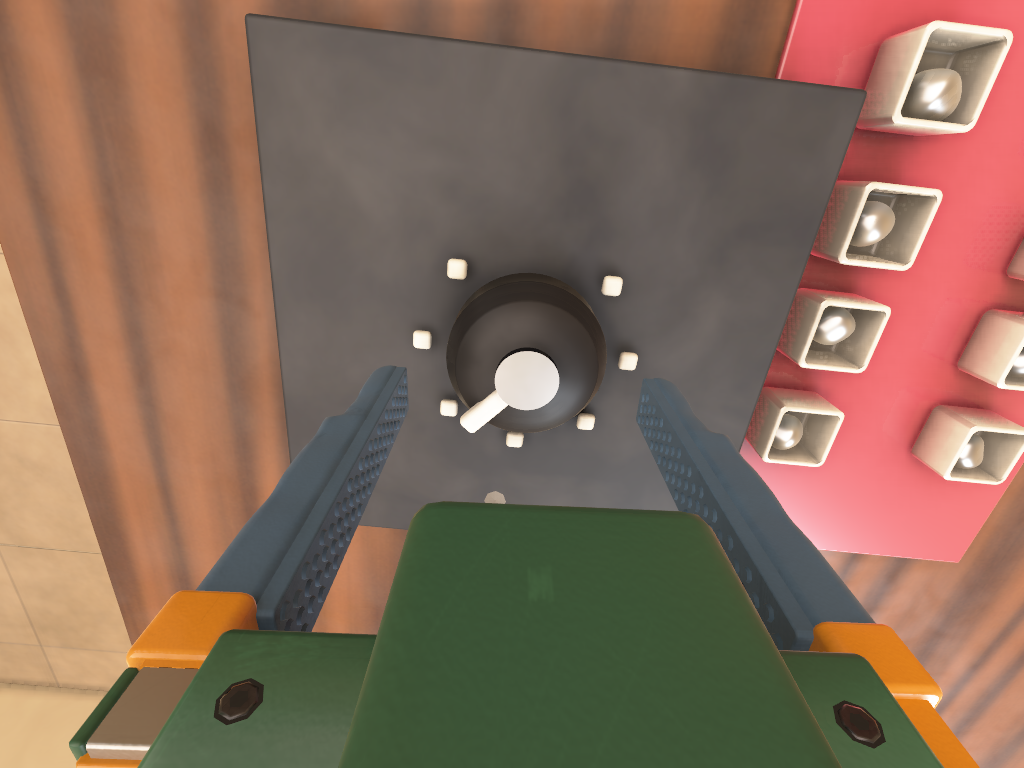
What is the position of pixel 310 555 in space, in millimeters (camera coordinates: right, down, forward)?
(-37, 31, 87)

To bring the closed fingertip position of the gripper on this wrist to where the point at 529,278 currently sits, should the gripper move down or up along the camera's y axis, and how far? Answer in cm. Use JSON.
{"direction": "up", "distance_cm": 4.5}

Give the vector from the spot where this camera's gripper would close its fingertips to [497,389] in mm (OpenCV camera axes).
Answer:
(-10, -1, 11)

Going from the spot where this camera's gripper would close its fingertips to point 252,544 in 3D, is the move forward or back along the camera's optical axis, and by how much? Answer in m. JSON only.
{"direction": "back", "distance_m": 0.083}

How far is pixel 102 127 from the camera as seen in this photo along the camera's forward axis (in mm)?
220

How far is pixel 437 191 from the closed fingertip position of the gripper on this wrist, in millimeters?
86

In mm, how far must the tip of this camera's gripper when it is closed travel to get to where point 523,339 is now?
21

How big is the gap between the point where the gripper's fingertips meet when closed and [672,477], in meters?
0.059

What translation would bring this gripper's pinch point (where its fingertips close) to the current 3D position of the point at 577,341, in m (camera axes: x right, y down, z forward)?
(0.020, -0.019, 0.010)

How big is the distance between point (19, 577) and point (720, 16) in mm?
2226

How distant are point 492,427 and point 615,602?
0.190 metres

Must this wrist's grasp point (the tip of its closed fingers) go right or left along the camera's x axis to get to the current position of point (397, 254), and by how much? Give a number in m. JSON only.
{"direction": "left", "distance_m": 0.051}

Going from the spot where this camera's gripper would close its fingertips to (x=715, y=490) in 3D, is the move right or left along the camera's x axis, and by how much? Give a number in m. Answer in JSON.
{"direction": "right", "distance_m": 0.042}

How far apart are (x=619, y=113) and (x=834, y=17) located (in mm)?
110

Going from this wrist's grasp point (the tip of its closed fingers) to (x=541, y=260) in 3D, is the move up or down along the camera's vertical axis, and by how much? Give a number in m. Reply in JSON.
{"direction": "up", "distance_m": 0.054}

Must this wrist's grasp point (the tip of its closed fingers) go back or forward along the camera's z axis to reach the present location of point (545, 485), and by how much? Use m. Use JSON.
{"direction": "forward", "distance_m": 0.073}

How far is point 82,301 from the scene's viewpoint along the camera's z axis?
0.255 m

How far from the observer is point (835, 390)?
266mm

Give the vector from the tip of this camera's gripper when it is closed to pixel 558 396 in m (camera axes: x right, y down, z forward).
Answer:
(0.014, 0.001, 0.017)

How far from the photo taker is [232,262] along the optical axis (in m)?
0.245
